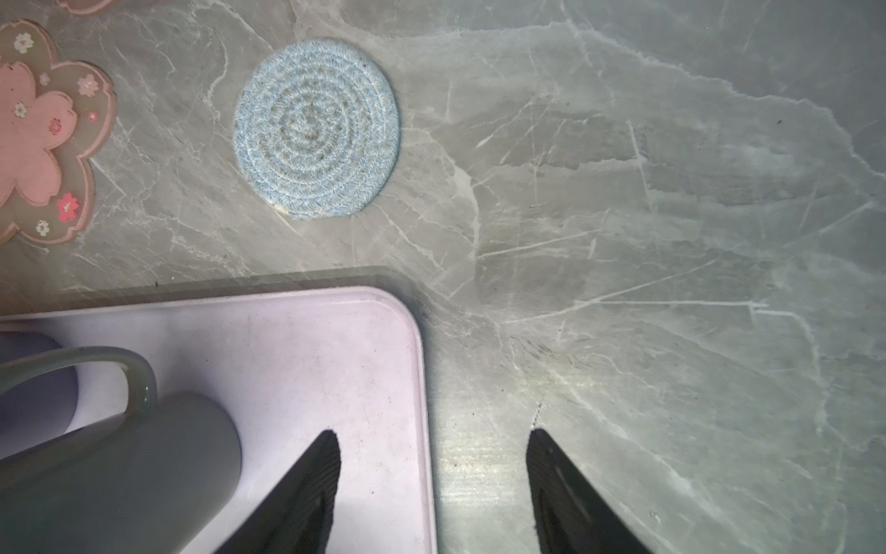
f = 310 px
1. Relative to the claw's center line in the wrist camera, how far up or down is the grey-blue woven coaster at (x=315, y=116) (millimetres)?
79 mm up
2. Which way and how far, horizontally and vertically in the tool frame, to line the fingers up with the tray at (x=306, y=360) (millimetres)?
76 mm left and 46 mm down
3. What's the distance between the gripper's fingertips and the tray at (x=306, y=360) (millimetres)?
124 mm
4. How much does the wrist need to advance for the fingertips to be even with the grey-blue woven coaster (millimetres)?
149 mm
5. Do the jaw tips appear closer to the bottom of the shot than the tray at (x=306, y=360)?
yes
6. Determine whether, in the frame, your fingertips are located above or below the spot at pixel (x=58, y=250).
below
